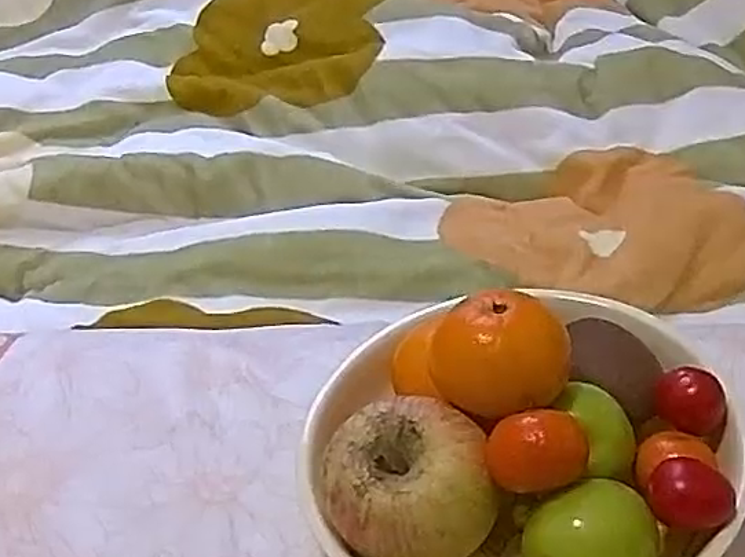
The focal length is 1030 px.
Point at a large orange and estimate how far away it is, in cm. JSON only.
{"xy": [495, 352], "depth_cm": 41.1}
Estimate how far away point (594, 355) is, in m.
0.48
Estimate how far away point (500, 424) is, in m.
0.41
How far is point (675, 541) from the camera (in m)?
0.42
